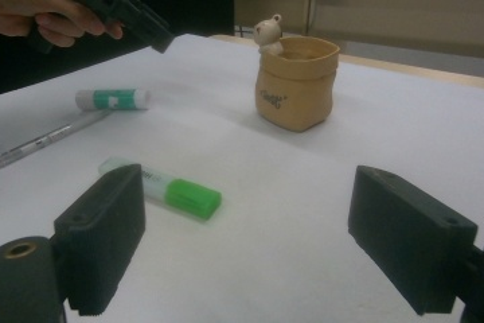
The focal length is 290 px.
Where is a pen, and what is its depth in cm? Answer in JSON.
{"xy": [43, 141], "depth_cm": 32.4}
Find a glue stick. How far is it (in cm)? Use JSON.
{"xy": [113, 100], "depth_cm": 37.0}
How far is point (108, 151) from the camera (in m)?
0.308
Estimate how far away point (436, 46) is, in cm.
134.1
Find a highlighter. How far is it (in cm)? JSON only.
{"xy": [171, 193], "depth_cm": 23.2}
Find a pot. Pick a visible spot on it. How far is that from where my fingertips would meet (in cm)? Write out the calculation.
Where the fingertips would meet: pixel (242, 184), depth ≈ 11.2 cm
Pot: pixel (297, 81), depth ≈ 27.4 cm
Ahead = object depth - fingertip depth = 27.4 - 11.2 = 16.2 cm
Right of the fingertips ≈ 6.5 cm
Down from the fingertips ≈ -8.5 cm
Straight-line distance = sqrt(ahead^2 + right^2 + down^2) = sqrt(16.2^2 + 6.5^2 + (-8.5)^2) = 19.4 cm
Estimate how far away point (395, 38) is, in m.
1.416
